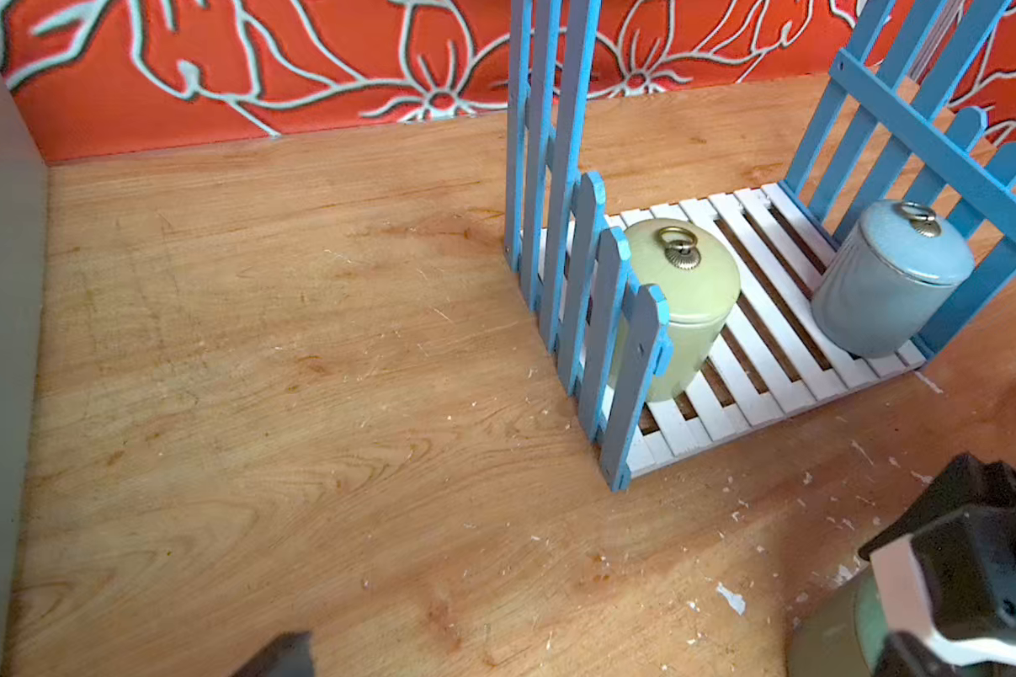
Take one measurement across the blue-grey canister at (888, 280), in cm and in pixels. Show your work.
Actual span ≈ 7.7 cm
Edge pixels: (844, 240), (929, 317)
Span in the image = √((929 − 844)² + (317 − 240)²) = 115 px
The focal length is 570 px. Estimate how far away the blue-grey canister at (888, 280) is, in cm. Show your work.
Distance from the camera = focal length × actual span ÷ span in the image = 570 × 7.7 ÷ 115 = 38.2 cm
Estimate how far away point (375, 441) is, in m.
0.356
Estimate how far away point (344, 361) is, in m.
0.386
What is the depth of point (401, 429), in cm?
36.4
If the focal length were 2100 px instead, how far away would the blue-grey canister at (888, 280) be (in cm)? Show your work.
Distance from the camera = focal length × actual span ÷ span in the image = 2100 × 7.7 ÷ 115 = 140.6 cm
